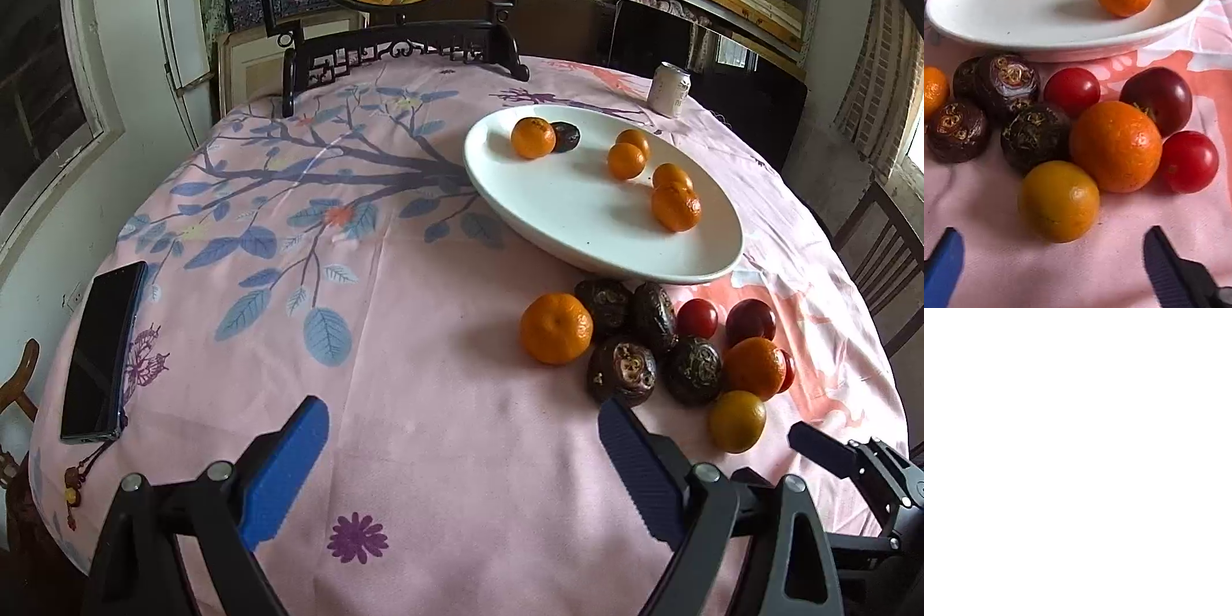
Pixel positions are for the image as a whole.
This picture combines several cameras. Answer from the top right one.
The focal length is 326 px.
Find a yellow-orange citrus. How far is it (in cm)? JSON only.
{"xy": [1059, 202], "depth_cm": 13.1}
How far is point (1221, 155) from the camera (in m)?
0.17
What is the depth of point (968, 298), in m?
0.14
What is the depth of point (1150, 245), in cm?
10.3
